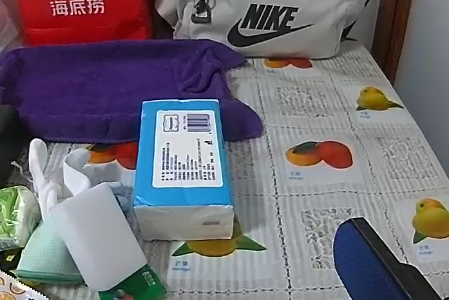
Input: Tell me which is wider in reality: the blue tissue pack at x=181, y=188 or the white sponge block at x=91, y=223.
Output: The blue tissue pack.
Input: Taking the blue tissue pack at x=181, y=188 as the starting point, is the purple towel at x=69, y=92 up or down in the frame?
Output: Up.
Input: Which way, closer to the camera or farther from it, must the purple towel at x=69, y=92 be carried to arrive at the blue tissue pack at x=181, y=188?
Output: Closer.
